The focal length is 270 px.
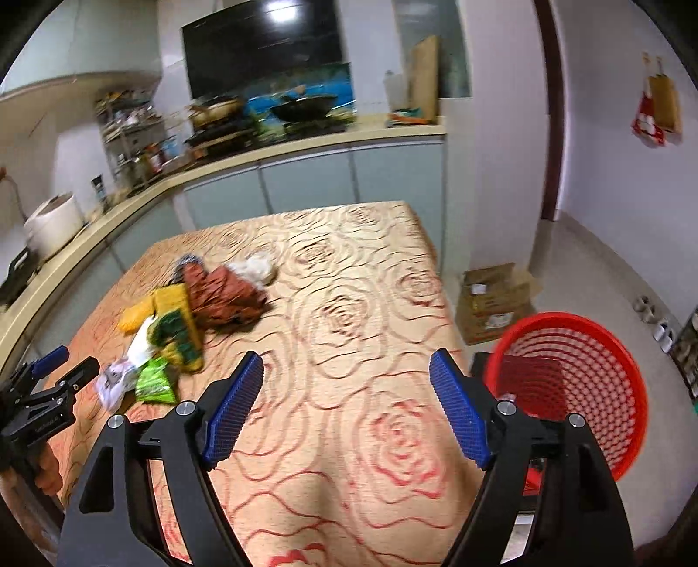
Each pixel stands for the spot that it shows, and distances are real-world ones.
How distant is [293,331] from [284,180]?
86.3 cm

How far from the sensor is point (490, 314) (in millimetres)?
906

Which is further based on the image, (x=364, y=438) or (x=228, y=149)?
(x=228, y=149)

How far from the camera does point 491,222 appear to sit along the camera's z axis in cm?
85.1

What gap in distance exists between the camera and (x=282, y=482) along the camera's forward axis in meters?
0.152

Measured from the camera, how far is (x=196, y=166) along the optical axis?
38.24 inches

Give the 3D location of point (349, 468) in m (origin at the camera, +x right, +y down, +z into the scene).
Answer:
(0.002, 0.128, 0.158)

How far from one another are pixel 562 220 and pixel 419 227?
2.197 meters

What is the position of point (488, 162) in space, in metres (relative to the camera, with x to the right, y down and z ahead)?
(0.457, -0.402, 0.715)

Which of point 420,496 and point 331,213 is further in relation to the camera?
point 331,213

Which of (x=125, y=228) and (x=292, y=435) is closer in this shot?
(x=292, y=435)

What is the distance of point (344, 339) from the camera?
258 millimetres

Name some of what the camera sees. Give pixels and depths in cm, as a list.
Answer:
- table [349, 436]: 17.9 cm

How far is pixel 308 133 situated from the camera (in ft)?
3.321

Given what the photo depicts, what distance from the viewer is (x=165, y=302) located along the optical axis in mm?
247

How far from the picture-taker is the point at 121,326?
0.294 meters

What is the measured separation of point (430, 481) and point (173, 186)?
125.3cm

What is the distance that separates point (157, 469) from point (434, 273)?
1.214ft
